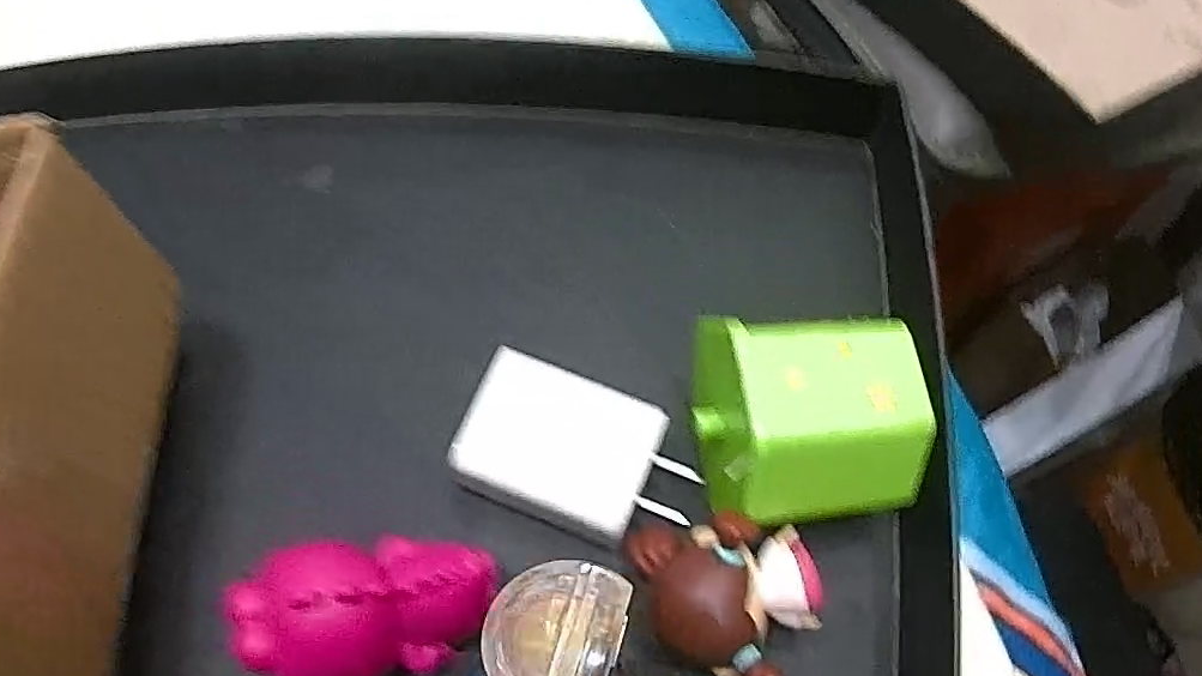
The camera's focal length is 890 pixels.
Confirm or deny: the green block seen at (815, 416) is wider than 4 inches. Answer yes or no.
No.

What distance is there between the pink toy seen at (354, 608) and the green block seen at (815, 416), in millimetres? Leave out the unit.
119

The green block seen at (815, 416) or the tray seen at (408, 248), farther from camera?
tray

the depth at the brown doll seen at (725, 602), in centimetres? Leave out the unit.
22

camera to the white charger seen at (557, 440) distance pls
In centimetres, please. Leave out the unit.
24

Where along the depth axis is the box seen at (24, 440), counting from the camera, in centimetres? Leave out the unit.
17

